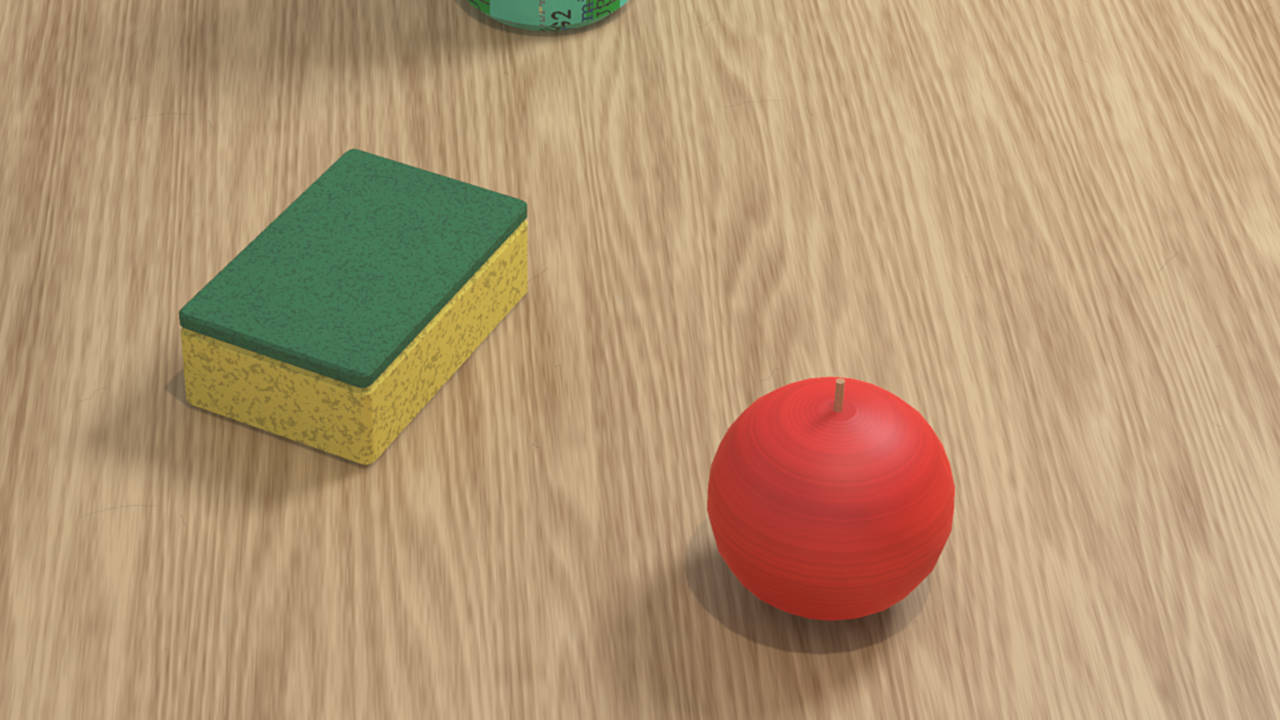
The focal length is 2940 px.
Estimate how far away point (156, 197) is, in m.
1.007
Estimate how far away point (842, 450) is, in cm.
81.0
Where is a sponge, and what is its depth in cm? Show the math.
Pixel: (355, 304)
Endpoints: (270, 224), (445, 382)
Size in the image = √((445 − 270)² + (382 − 224)²) = 236 px
Physical size ≈ 7.6 cm
Distance from the camera = focal length × physical size / size in the image = 2940 × 7.6 / 236 = 94.7 cm
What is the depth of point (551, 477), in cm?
89.5
